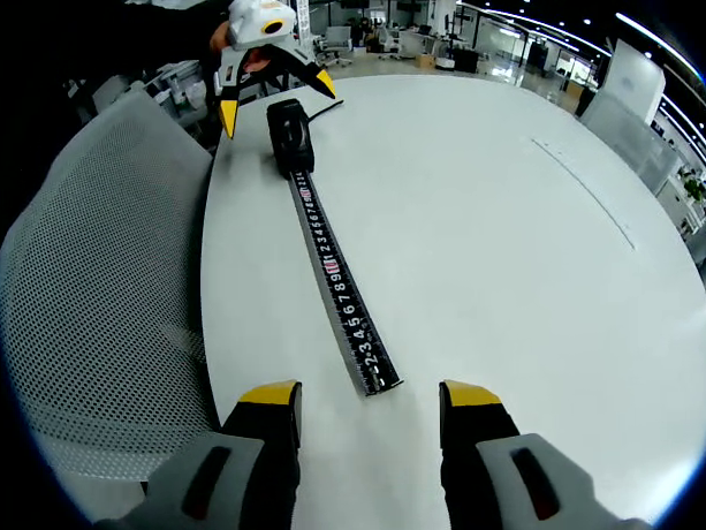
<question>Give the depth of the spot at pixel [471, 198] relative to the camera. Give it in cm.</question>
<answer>25.1 cm</answer>
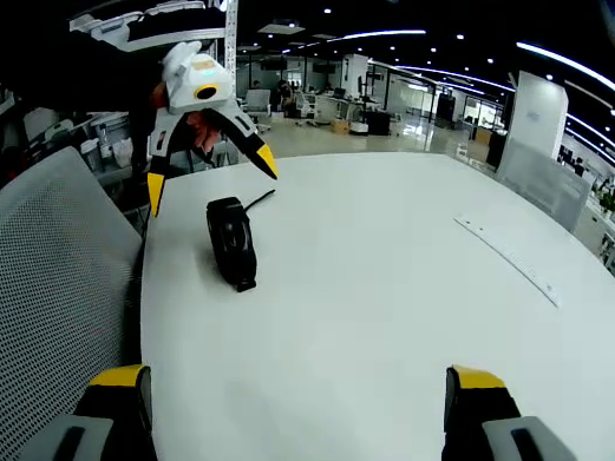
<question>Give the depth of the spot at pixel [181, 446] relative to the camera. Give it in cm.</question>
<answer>12.5 cm</answer>
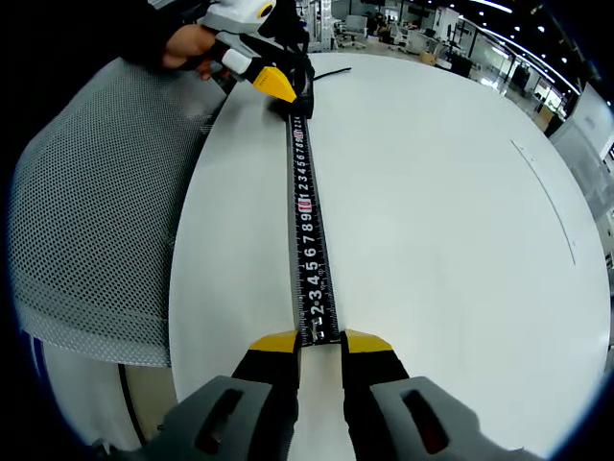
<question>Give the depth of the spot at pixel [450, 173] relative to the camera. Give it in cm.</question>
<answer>19.5 cm</answer>
